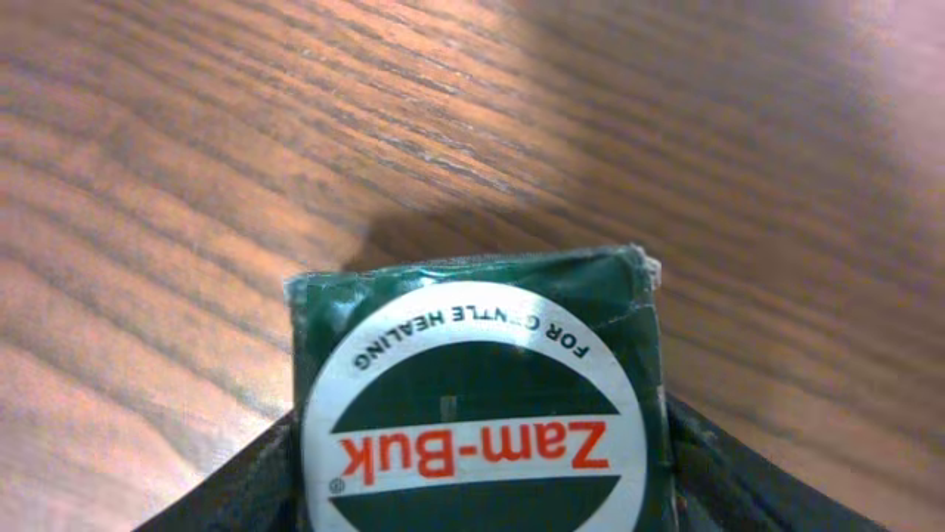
| hand lateral shift for the green Zam-Buk box at (473, 386) | Right 0.001 m |
| vertical aim offset for the green Zam-Buk box at (473, 386), gripper frame | Up 0.024 m |
